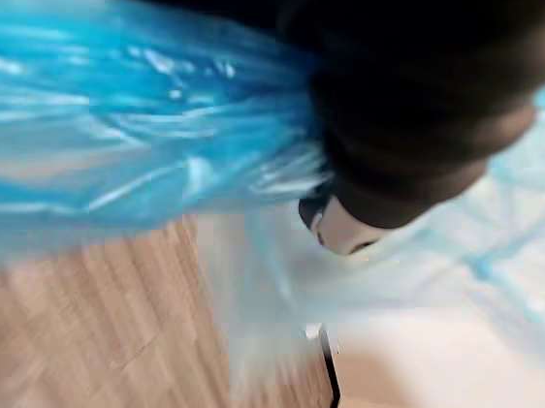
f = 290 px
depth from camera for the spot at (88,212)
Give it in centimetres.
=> Its depth is about 11.6 centimetres.
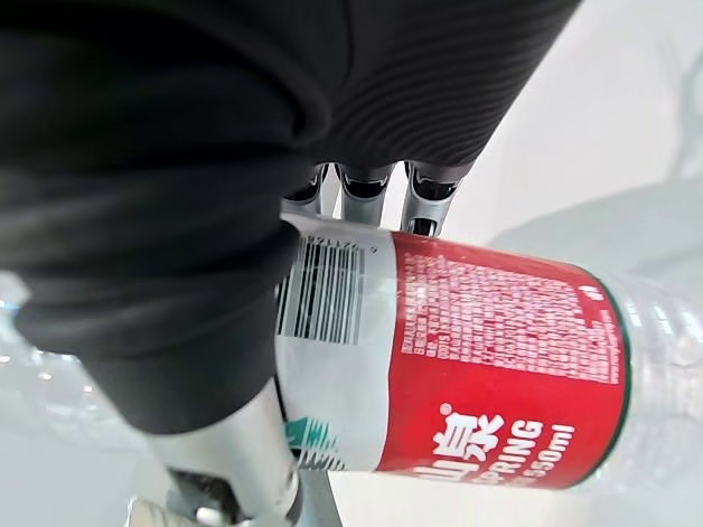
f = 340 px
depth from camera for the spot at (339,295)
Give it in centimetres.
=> Its depth is about 8.8 centimetres.
